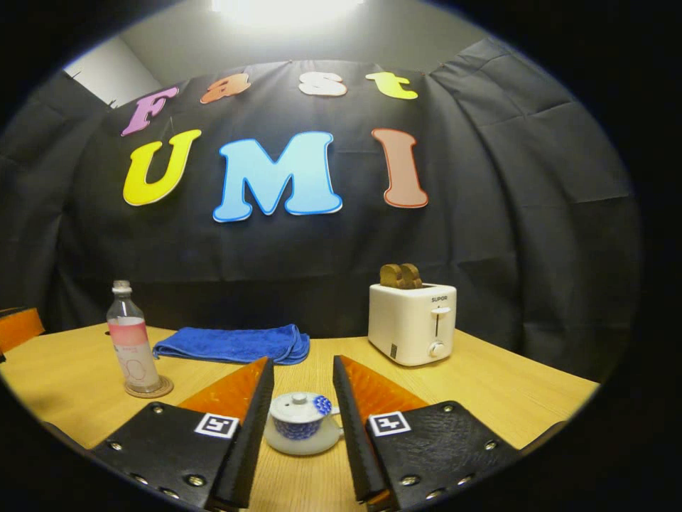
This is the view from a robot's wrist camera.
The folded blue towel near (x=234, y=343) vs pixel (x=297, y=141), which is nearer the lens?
That's the folded blue towel near (x=234, y=343).

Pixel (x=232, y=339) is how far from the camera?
The camera is 452 millimeters from pixel (x=232, y=339).

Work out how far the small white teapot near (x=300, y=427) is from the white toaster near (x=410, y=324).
Roughly 296 millimeters in a straight line.

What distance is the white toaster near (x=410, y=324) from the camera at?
361 millimeters.

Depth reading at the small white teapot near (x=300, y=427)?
I'd say 100 millimeters.

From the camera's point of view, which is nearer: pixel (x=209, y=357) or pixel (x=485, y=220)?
pixel (x=209, y=357)

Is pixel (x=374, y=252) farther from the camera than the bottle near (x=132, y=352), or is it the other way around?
It's pixel (x=374, y=252).

